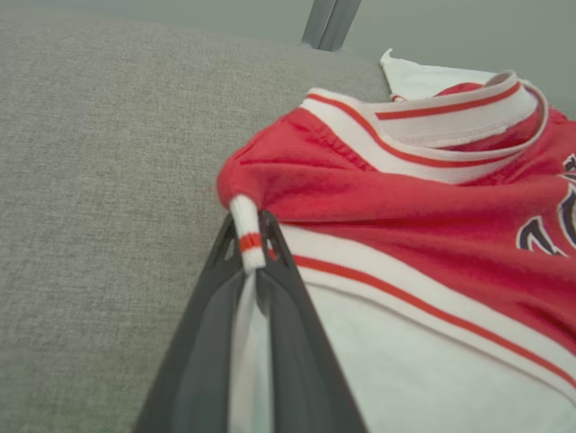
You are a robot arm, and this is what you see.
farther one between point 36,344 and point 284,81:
Point 284,81.
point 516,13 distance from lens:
56 cm.
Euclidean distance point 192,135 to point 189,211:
5 cm.
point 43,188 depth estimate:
12 cm.
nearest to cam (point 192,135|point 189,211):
Point 189,211.
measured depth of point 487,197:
15 cm.
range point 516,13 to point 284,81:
57 cm.
